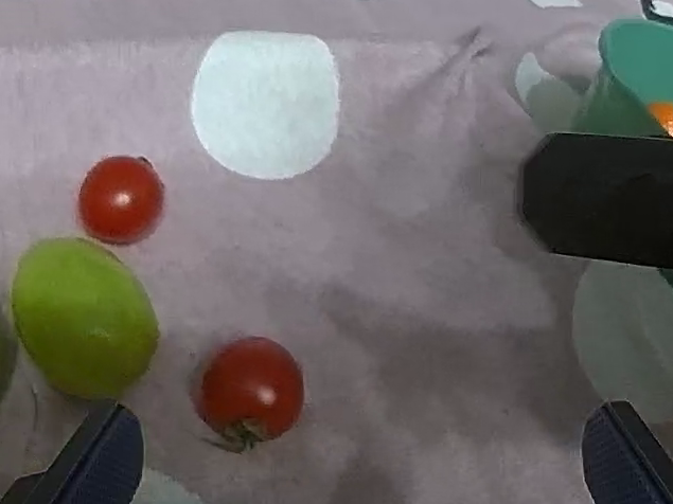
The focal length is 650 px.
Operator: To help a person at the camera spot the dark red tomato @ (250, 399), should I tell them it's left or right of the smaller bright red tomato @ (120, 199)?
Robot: Right.
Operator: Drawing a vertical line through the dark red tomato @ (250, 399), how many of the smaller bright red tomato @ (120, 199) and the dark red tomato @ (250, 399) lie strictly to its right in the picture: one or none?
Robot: None.
